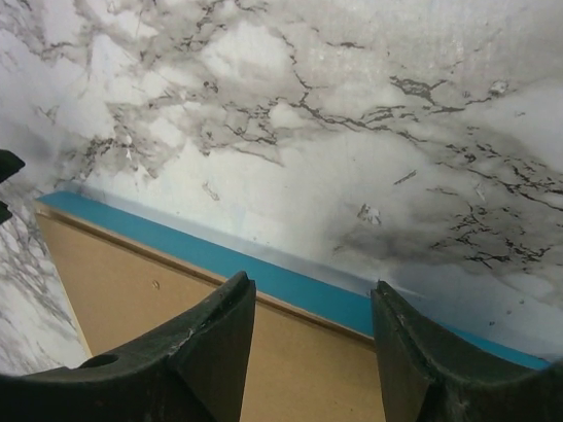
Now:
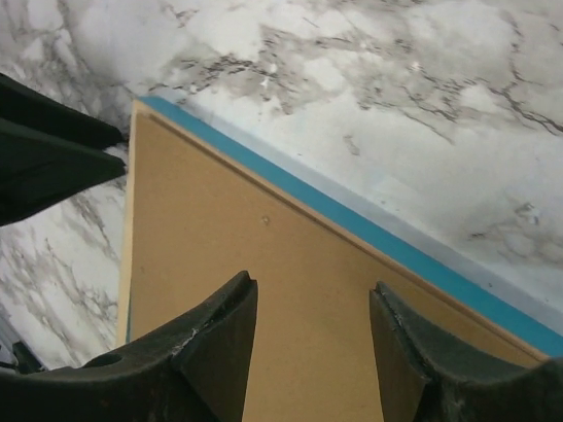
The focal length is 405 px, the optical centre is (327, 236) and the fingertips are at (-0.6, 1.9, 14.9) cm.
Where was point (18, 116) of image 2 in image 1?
out of view
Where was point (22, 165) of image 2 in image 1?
out of view
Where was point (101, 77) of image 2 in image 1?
[18, 186]
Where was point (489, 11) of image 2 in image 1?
[260, 32]
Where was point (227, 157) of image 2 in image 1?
[116, 234]
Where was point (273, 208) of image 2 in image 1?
[156, 272]
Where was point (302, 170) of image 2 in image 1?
[186, 225]
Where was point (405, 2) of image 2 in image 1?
[196, 46]
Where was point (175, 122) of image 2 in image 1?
[69, 214]
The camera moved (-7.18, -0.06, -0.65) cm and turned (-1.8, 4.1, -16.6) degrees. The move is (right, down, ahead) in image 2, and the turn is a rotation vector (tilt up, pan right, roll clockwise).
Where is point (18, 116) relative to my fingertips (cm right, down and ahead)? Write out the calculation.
Same point in image 1: out of view, so can't triangulate
Depth ~ 26.1 cm
Right of the camera ~ -20.3 cm
Down from the camera ~ -7.9 cm
From the fingertips = (right, down, depth) - fingertips = (-20.3, -7.9, 26.1) - (-0.6, 1.9, 14.9) = (-19.7, -9.8, 11.2) cm
Would closing now pinch that exact spot? no
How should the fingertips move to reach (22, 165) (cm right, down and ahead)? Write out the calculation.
Same point in image 1: out of view, so can't triangulate
Depth ~ 23.3 cm
Right of the camera ~ -17.9 cm
Down from the camera ~ -4.2 cm
From the fingertips = (right, down, depth) - fingertips = (-17.9, -4.2, 23.3) - (-0.6, 1.9, 14.9) = (-17.3, -6.1, 8.4) cm
Would closing now pinch that exact spot? no
